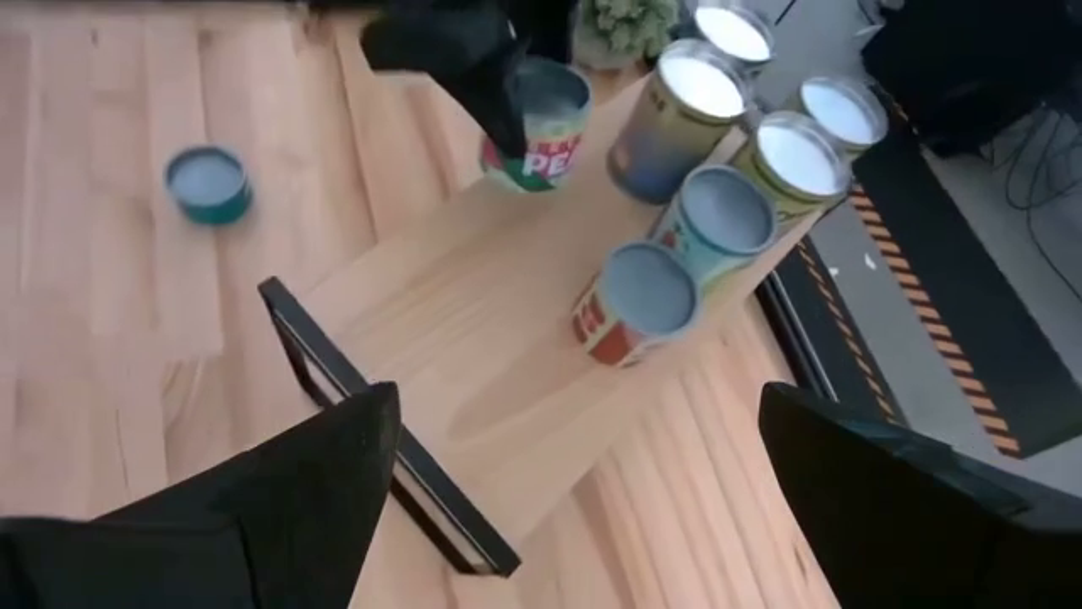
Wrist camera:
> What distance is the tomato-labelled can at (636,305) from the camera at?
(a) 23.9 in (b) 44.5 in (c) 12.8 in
c
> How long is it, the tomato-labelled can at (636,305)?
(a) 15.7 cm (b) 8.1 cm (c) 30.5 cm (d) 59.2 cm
b
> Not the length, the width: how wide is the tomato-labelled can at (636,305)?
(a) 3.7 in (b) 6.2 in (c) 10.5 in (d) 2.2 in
d
